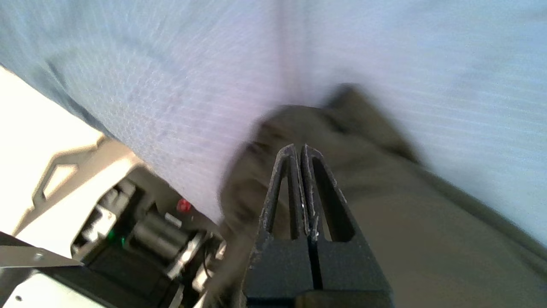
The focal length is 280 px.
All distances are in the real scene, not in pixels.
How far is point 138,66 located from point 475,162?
283 millimetres

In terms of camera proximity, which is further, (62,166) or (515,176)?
(62,166)

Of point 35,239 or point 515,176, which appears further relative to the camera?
point 35,239

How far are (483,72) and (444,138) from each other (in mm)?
57

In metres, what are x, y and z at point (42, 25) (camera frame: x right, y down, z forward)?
(-0.179, -0.101, 0.213)

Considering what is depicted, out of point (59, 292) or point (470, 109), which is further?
point (59, 292)

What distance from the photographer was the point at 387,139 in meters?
0.218

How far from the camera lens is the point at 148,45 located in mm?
209

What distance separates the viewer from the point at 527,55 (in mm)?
207

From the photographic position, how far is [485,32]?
0.201 metres

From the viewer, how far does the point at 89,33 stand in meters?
0.210

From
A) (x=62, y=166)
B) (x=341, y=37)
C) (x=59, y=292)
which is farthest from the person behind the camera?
(x=62, y=166)

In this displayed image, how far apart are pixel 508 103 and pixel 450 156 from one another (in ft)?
0.195

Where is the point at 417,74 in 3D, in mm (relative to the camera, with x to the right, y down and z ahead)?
(109, -61, 206)

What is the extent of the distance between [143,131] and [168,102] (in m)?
0.034

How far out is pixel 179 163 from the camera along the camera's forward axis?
235 mm

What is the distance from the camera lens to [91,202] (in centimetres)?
64.9

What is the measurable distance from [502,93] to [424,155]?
2.94 inches

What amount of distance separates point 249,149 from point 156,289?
14.97 inches

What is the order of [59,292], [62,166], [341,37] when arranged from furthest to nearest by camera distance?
[62,166]
[59,292]
[341,37]

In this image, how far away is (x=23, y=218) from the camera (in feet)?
2.346

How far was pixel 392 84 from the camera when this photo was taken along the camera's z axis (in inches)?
8.17

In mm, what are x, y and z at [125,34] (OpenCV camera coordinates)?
(-112, -92, 208)
